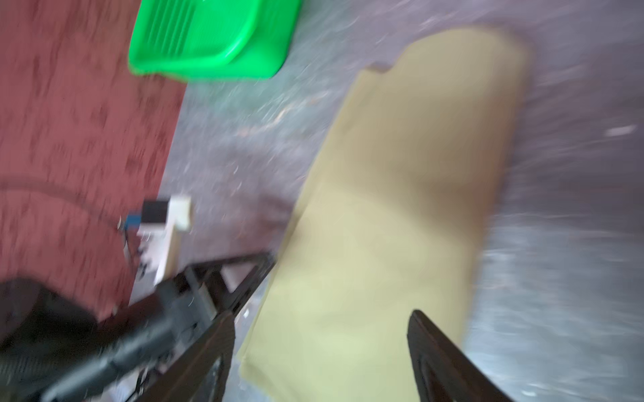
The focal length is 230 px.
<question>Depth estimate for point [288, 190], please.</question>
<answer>32.3 centimeters</answer>
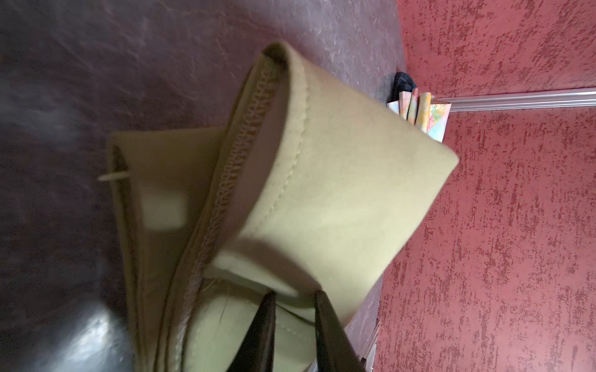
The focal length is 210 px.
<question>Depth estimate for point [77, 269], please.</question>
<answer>7.3 centimeters</answer>
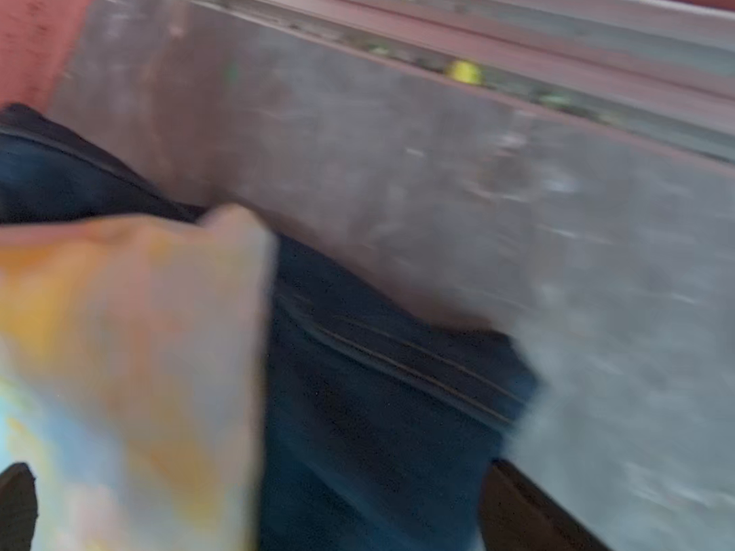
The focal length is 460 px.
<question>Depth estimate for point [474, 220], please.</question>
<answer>16.7 centimeters</answer>
